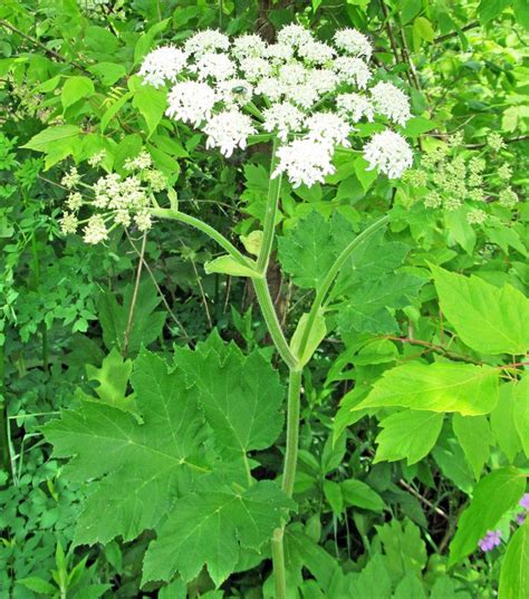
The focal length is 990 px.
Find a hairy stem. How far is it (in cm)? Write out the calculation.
Position in the image: (333, 277)
Edge pixels: (299, 355), (383, 216)
Size in pixels = sqrt((383 - 299)^2 + (355 - 216)^2) = 162 px
Physical size ≈ 11.0 cm
Depth = focal length * physical size / size in pixels = 990 * 11.0 / 162 = 67.2 cm
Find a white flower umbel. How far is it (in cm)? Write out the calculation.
Position in the image: (280, 97)
Edge pixels: (144, 77), (407, 113)
Size in pixels = sqrt((407 - 144)^2 + (113 - 77)^2) = 265 px
Physical size ≈ 18.3 cm
Depth = focal length * physical size / size in pixels = 990 * 18.3 / 265 = 68.4 cm
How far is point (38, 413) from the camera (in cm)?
85.8
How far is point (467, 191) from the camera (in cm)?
72.0
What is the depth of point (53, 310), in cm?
87.8
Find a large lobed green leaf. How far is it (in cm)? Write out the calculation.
Position in the image: (180, 460)
Edge pixels: (144, 578), (240, 353)
Size in pixels = sqrt((240 - 144)^2 + (578 - 353)^2) = 245 px
Physical size ≈ 16.4 cm
Depth = focal length * physical size / size in pixels = 990 * 16.4 / 245 = 66.3 cm
